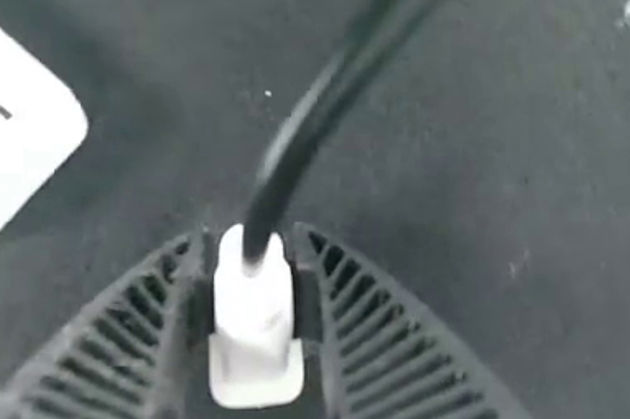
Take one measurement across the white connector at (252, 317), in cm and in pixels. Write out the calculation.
True size ≈ 1.2 cm
Endpoints: (214, 317), (293, 317)
Size in the image = 293 - 214 = 79 px
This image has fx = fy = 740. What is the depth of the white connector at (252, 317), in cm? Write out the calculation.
Distance from the camera = focal length · true size / size in the image = 740 · 1.2 / 79 = 11.2 cm
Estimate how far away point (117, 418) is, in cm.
8.9
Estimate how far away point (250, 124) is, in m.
0.149
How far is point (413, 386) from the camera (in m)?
0.093
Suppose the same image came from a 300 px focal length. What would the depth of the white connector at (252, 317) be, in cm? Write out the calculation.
Distance from the camera = focal length · true size / size in the image = 300 · 1.2 / 79 = 4.6 cm
